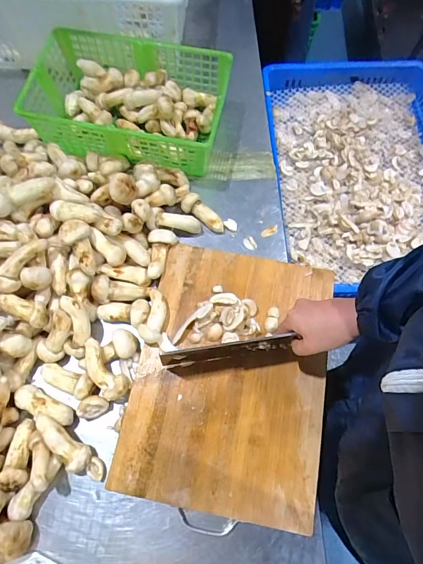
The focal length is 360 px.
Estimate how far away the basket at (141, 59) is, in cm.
68.1
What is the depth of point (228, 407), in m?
0.53
